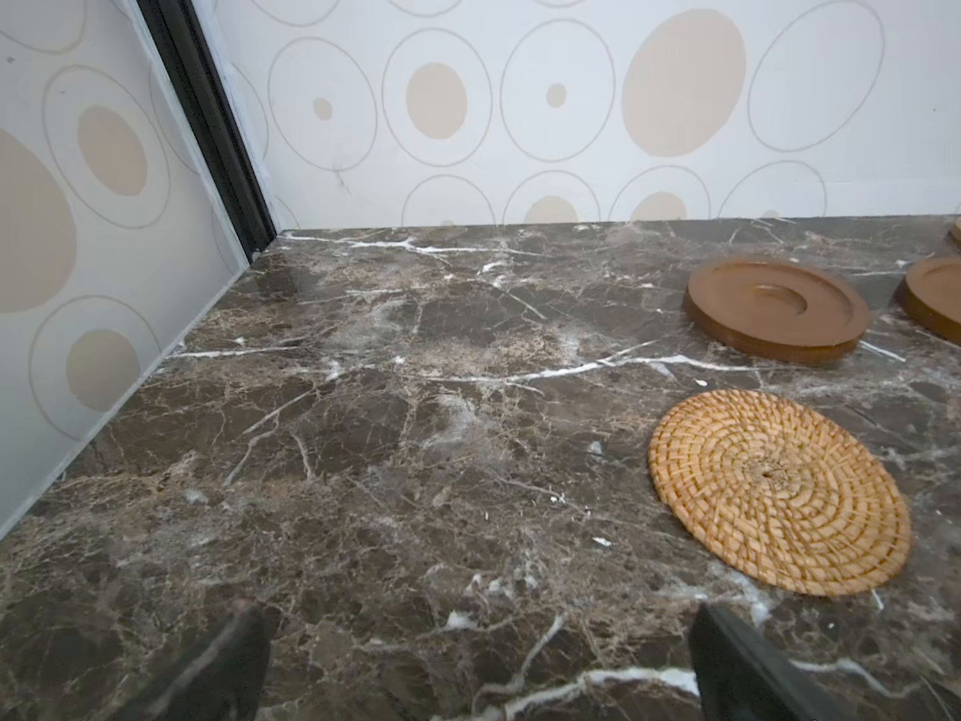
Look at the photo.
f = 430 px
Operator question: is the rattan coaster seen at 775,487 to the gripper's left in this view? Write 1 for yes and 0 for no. 0
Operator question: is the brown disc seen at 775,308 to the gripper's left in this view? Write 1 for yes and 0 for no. 0
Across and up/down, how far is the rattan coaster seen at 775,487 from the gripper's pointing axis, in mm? It's 138 millimetres right and 42 millimetres down in the gripper's frame.
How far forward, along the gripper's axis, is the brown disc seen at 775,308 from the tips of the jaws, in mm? Roughly 222 millimetres ahead of the tips.
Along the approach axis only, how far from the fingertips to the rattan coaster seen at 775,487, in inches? Still 3.8 inches.
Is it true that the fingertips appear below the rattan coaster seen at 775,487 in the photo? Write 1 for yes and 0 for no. 1.
